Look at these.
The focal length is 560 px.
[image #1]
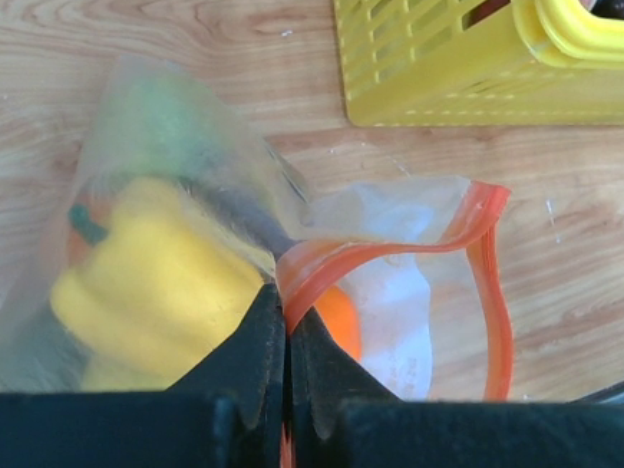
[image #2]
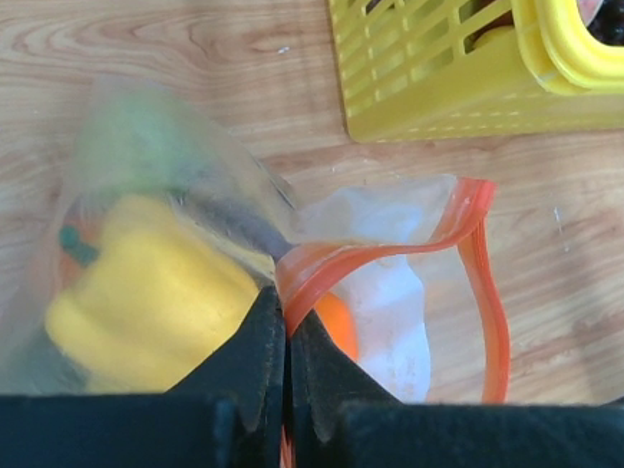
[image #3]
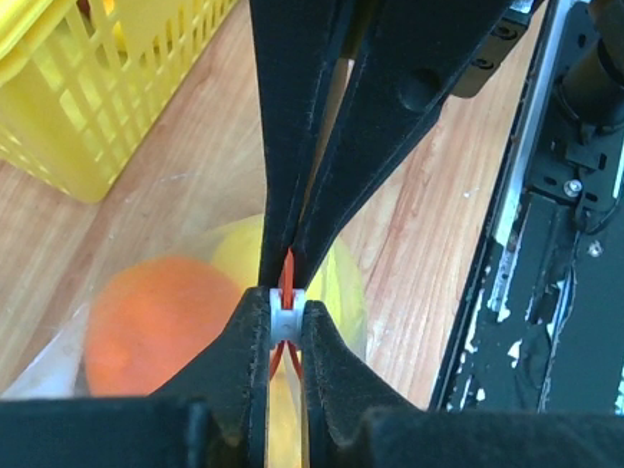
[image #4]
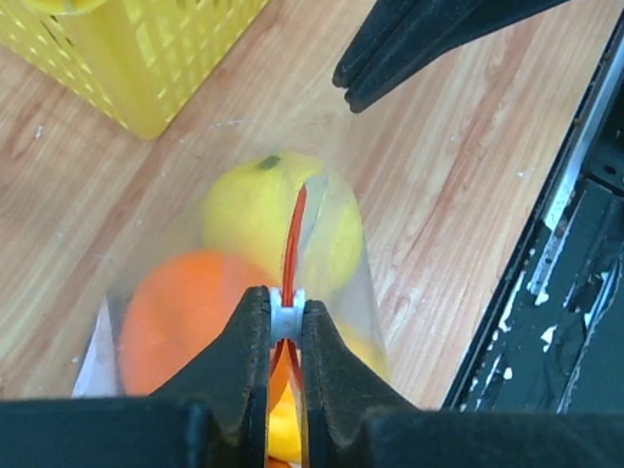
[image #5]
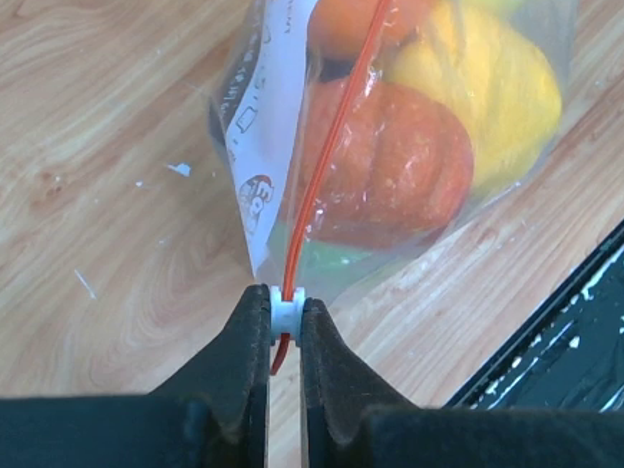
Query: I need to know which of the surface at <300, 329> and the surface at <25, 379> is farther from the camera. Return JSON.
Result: {"value": "surface at <25, 379>"}
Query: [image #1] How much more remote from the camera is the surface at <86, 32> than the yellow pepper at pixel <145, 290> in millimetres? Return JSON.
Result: {"value_mm": 170}
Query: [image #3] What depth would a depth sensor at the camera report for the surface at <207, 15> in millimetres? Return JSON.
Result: {"value_mm": 404}
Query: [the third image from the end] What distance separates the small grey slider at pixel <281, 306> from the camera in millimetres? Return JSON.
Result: {"value_mm": 132}
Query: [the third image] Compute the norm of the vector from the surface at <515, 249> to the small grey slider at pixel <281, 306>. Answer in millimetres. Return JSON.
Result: {"value_mm": 351}
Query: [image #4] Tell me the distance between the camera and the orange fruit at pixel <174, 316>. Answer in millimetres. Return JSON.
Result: {"value_mm": 216}
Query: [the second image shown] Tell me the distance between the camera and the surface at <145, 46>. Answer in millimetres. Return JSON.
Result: {"value_mm": 386}
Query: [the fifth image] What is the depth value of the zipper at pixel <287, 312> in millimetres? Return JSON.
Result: {"value_mm": 131}
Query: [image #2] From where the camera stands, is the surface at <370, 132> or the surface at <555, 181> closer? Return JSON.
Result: {"value": "surface at <370, 132>"}
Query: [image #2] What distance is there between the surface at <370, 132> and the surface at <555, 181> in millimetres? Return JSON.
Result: {"value_mm": 216}
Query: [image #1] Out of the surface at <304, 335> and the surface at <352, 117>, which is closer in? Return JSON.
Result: {"value": "surface at <304, 335>"}
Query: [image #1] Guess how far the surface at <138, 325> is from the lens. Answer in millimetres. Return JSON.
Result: {"value_mm": 207}
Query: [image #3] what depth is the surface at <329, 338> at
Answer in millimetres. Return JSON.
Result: {"value_mm": 109}
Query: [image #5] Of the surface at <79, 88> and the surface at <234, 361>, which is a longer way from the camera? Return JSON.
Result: {"value": "surface at <79, 88>"}
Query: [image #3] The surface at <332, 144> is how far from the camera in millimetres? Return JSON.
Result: {"value_mm": 125}
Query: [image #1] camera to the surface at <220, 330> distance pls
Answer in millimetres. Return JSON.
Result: {"value_mm": 212}
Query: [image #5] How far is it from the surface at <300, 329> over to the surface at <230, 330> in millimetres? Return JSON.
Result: {"value_mm": 14}
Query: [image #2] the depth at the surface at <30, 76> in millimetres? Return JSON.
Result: {"value_mm": 355}
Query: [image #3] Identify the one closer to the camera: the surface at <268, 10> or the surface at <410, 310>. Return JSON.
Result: {"value": "surface at <268, 10>"}
